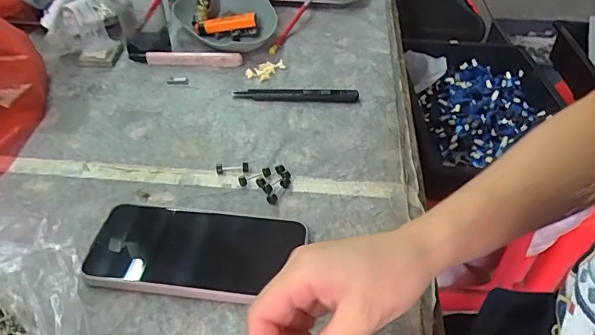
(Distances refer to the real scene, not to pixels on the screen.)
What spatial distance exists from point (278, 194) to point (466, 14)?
1.043 metres

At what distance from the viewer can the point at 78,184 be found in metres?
0.421

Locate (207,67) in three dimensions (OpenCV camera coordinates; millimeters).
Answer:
(-110, -122, 574)

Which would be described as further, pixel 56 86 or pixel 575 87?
pixel 575 87

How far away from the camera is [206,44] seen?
0.599 m

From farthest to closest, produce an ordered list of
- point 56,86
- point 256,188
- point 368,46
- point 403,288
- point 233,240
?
point 368,46
point 56,86
point 256,188
point 233,240
point 403,288

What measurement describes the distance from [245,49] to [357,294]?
1.336 feet

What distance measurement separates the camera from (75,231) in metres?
0.381

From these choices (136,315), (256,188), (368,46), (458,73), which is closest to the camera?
(136,315)

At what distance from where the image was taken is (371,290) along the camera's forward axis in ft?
0.799

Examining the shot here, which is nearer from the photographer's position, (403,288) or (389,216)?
(403,288)

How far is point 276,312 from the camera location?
250 mm

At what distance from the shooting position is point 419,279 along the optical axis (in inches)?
10.04

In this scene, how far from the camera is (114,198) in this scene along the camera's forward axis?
1.324 feet

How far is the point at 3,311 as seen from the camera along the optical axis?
294 millimetres

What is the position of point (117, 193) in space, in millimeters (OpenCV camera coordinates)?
(-158, 23, 409)

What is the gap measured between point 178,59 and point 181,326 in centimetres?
35.1

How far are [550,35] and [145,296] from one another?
2068mm

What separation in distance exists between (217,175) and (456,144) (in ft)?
1.842

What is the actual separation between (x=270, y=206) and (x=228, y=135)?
0.345 ft

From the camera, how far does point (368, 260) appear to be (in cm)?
25.1

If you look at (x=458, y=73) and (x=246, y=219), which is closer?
(x=246, y=219)

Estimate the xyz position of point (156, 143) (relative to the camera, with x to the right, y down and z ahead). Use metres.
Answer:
(-0.140, -0.024, 0.465)
